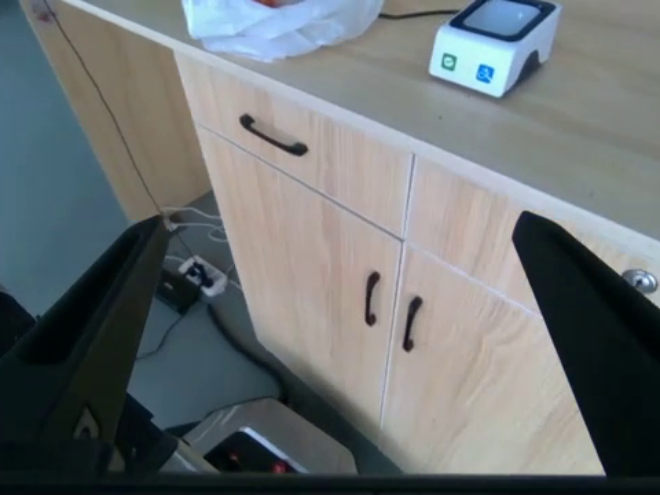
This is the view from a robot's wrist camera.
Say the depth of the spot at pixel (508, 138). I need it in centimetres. 39 cm
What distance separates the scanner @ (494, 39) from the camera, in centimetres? 40 cm
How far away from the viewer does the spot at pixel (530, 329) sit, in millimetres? 412 mm
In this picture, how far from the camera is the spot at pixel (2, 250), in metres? 1.62 m
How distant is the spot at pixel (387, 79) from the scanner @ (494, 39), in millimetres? 114 mm
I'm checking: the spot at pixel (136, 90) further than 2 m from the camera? no
